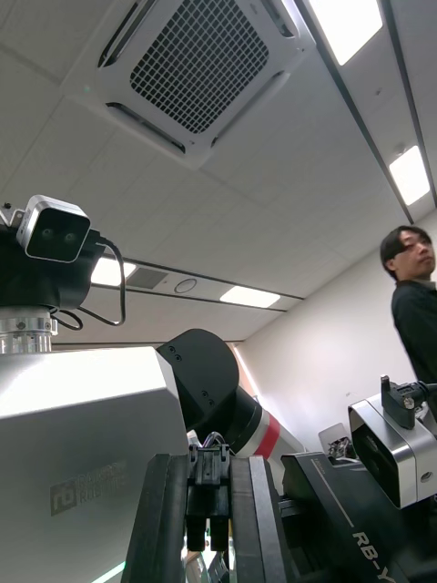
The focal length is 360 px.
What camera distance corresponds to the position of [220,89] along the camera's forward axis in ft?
5.71

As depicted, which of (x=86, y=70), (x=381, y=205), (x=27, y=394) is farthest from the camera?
(x=381, y=205)

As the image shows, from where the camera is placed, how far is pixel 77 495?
21.9 cm

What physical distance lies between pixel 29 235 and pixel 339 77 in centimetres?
249.2

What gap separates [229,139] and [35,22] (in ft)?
3.86

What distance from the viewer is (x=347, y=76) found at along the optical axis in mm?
2248

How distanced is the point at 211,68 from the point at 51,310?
66.26 inches

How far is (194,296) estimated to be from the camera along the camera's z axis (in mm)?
3727

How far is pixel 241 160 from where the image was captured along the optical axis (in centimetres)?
235.5

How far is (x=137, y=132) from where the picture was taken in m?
1.71

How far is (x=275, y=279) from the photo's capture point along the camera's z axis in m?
4.39

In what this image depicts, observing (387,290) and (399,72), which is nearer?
(399,72)

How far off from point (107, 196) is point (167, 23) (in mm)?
924

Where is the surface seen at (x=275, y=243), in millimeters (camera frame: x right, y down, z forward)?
(621, -490, 3598)

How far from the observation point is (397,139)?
3.10m

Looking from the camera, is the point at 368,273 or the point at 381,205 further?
the point at 368,273

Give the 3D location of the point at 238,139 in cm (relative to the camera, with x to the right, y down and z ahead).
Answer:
(15.0, -93.3, 217.9)
